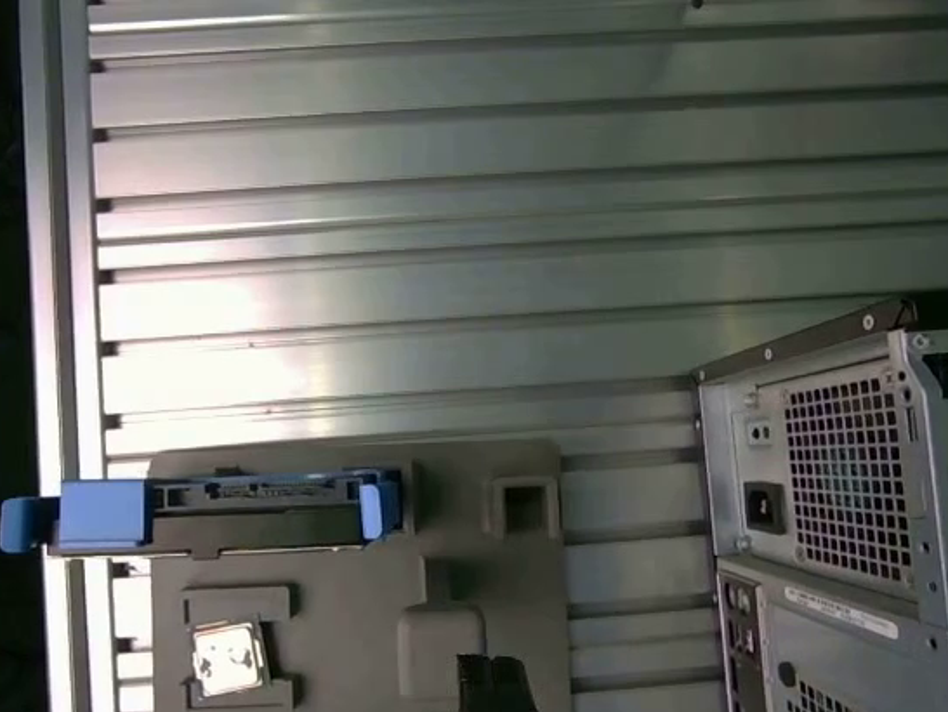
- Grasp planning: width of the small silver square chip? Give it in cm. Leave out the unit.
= 3.5
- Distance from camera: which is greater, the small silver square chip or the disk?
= small silver square chip
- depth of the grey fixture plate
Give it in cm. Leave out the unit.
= 36.3
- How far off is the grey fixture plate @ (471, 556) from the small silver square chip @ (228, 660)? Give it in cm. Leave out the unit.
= 13.4
